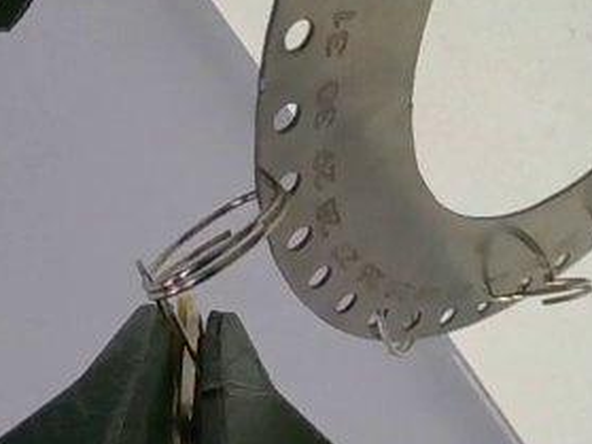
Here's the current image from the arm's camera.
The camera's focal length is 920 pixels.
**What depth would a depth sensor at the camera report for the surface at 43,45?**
About 64.5 centimetres

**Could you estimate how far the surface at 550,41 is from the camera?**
About 38.0 centimetres

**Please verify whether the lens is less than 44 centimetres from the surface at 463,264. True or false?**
True

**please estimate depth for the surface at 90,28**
About 65.8 centimetres

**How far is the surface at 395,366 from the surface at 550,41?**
About 40.0 centimetres

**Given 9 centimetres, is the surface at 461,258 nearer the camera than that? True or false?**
False

